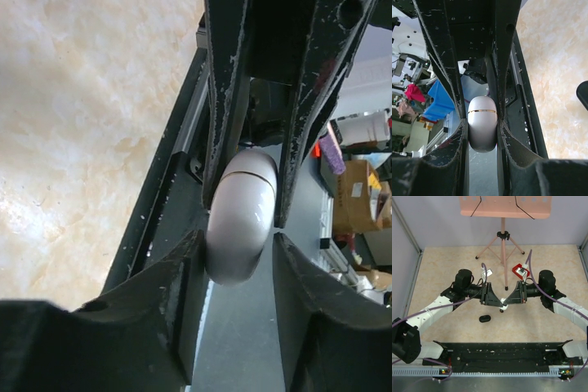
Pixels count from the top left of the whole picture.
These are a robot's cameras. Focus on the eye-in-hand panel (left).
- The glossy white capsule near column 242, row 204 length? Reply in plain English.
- End to end, the glossy white capsule near column 242, row 204 spans about 0.052 meters.
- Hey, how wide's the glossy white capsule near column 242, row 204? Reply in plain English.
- A gripper closing on the glossy white capsule near column 242, row 204 needs an opening of about 0.023 meters.
